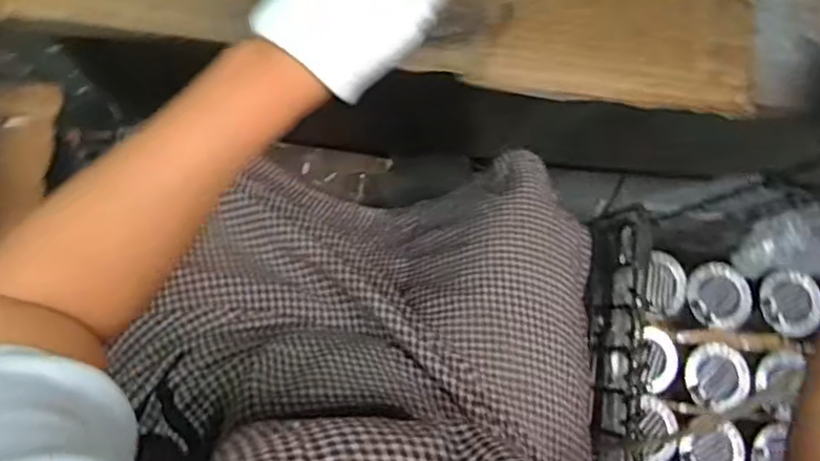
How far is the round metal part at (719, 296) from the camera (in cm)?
91.9
